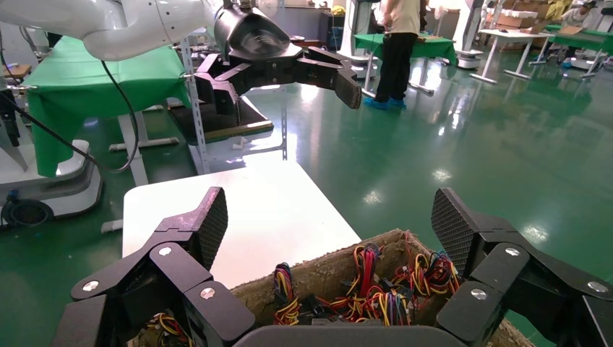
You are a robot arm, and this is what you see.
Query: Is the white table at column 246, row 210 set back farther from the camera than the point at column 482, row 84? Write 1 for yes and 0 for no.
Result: 0
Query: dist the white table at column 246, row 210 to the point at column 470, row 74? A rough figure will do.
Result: Roughly 15 feet
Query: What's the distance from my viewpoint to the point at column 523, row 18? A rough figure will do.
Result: Roughly 15 feet
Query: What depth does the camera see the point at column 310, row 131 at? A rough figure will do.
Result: Roughly 9 feet
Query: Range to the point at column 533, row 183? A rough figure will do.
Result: Roughly 7 feet
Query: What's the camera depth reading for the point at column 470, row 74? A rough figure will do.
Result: Roughly 14 feet
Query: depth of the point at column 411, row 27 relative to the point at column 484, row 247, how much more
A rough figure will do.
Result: Roughly 9 feet
